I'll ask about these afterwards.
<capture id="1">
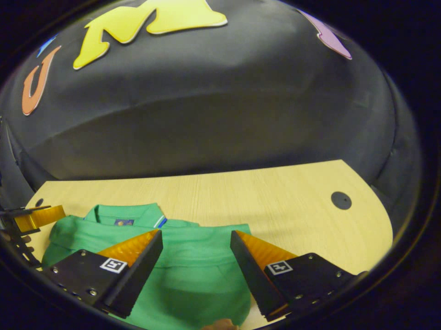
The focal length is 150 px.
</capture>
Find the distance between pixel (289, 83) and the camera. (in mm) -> 218 mm
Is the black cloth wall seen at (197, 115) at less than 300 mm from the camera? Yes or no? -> yes
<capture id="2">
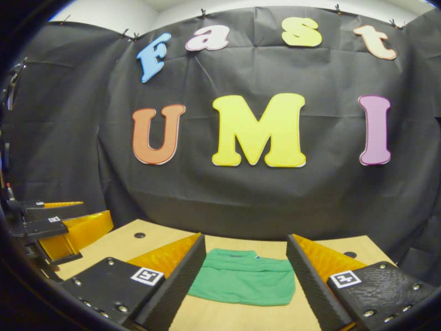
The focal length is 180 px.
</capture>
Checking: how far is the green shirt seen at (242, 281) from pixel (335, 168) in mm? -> 540 mm
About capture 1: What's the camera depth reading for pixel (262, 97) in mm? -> 236 mm
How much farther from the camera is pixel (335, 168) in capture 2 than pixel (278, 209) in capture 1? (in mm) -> 319 mm
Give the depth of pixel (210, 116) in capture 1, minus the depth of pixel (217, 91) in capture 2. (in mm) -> -455 mm
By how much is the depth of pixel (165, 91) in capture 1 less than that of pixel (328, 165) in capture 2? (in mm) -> 349 mm
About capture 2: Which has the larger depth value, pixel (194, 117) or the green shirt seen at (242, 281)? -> pixel (194, 117)
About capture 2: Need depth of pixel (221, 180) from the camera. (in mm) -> 694 mm
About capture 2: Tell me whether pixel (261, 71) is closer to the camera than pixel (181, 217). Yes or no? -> yes
